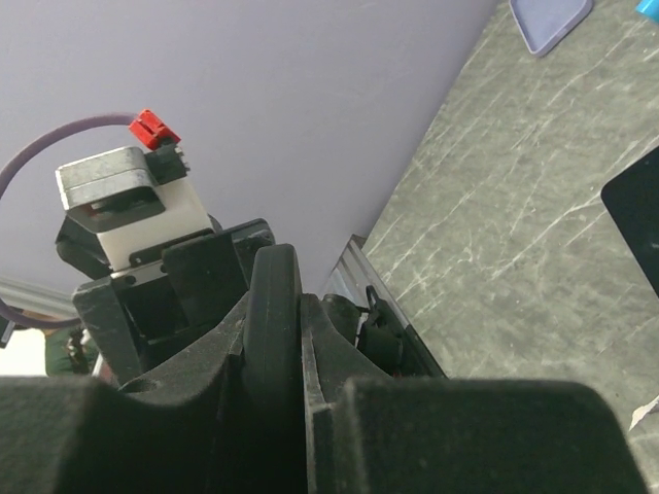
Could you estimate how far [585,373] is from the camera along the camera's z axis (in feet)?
1.235

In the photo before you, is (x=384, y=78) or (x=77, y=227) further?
(x=384, y=78)

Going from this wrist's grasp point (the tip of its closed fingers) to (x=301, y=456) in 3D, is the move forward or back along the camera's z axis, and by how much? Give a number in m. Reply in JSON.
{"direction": "back", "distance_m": 0.066}

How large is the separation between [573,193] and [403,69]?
38.8cm

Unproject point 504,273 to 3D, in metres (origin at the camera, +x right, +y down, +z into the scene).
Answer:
(0.185, 0.028, 0.491)

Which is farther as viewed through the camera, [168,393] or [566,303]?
[566,303]

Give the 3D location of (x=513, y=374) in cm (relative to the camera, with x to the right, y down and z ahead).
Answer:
(17.4, 12.1, 43.6)

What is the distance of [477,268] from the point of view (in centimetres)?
53.0

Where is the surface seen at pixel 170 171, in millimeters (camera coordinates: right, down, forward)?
(-81, -39, 222)

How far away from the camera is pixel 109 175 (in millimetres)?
203

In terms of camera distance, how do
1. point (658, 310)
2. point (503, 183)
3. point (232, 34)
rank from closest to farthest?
point (658, 310), point (503, 183), point (232, 34)

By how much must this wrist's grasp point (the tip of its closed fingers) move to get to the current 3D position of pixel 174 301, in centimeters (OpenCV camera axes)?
(-7.1, 1.2, 9.7)

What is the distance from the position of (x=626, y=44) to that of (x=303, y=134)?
1.449 ft

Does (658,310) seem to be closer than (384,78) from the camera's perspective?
Yes

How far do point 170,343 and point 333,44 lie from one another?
58.6cm

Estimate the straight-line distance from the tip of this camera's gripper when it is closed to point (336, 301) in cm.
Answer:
40.0

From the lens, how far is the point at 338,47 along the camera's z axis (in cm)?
69.5

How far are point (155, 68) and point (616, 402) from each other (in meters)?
0.679

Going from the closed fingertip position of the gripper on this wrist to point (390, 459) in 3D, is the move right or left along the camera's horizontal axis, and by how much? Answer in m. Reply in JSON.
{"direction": "right", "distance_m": 0.020}

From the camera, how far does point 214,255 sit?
9.44 inches

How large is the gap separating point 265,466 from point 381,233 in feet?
2.266

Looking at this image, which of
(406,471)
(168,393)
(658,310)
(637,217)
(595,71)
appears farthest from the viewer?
(595,71)

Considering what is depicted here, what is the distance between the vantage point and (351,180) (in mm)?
794

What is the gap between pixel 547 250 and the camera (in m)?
0.450

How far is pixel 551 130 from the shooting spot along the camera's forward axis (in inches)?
19.67

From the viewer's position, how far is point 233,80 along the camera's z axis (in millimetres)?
680

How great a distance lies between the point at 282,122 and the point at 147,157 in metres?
0.535
